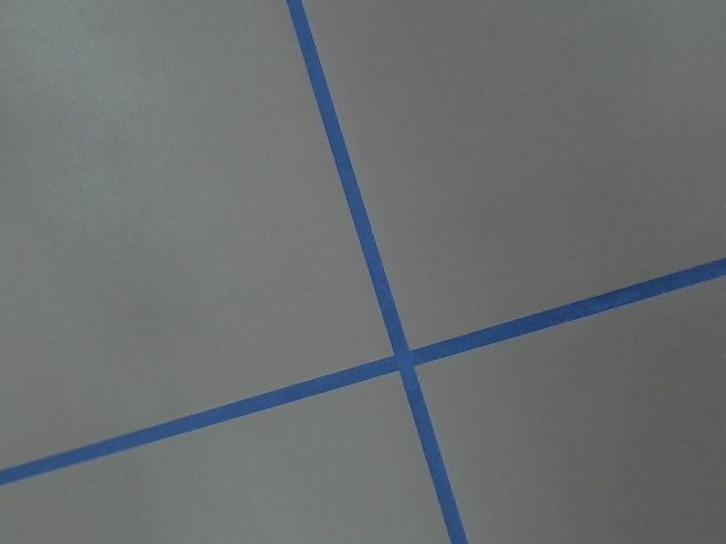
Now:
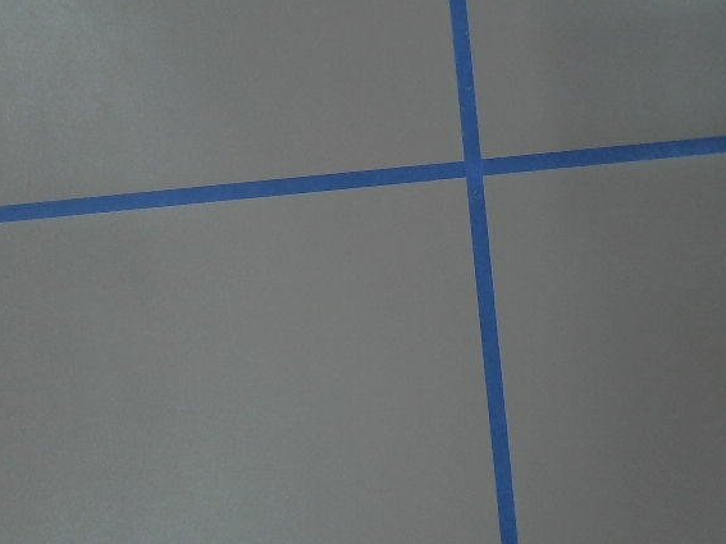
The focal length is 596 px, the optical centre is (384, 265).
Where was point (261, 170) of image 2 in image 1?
[218, 398]
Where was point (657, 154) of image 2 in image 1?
[577, 314]
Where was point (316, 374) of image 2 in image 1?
out of view
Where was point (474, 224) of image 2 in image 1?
[416, 413]
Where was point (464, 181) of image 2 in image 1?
[397, 374]
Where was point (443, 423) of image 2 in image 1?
out of view
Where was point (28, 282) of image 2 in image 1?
[47, 528]
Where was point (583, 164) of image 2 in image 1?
[506, 337]
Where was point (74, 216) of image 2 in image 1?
[73, 466]
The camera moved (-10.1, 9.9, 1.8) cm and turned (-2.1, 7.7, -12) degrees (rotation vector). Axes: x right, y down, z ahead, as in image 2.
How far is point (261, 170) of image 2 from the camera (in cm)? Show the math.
Same point in image 1: (218, 398)
Lens distortion: small
Corrected for the turn = (218, 398) rotated by (2.1, -7.7, 12) degrees = (106, 334)
Shift in y = 334 - 170 = 164 px
Pixels from centre = 334 - 265 = 69 px
Depth = (focal length · move down - pixels from centre · move ahead) / shift = (596 · 9.9 - 69 · 1.8) / 164 = (5900.4 - 124.2) / 164 = 5776.2 / 164 = 35.2 cm
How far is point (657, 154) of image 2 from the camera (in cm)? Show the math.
Same point in image 1: (577, 314)
Lens distortion: small
Corrected for the turn = (577, 314) rotated by (2.1, -7.7, 12) degrees = (480, 320)
Shift in x = 480 - 657 = -177 px
Pixels from centre = 480 - 384 = 96 px
Depth = (focal length · move right - pixels from centre · move ahead) / shift = (596 · (-10.1) - 96 · 1.8) / (-177) = (-6019.6 - 172.8) / (-177) = -6192.4 / (-177) = 35.0 cm
